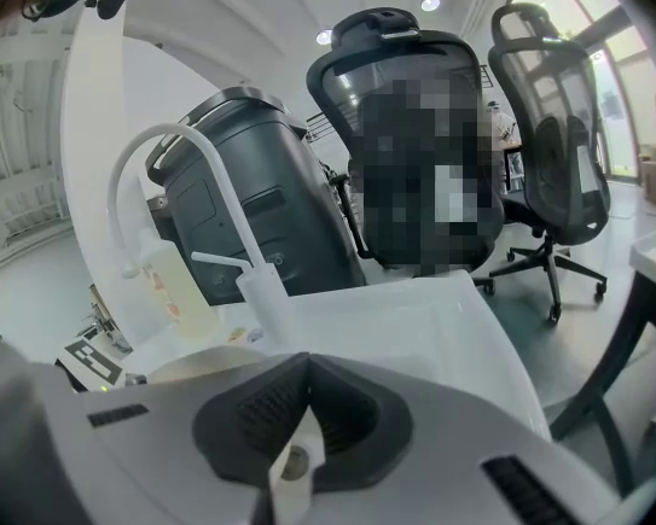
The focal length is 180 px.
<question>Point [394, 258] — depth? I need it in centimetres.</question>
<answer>around 55.9 centimetres</answer>
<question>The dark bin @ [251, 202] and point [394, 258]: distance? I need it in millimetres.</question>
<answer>around 450 millimetres</answer>
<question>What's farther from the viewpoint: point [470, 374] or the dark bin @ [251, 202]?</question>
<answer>the dark bin @ [251, 202]</answer>
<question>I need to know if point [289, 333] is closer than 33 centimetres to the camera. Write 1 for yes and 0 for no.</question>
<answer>1</answer>
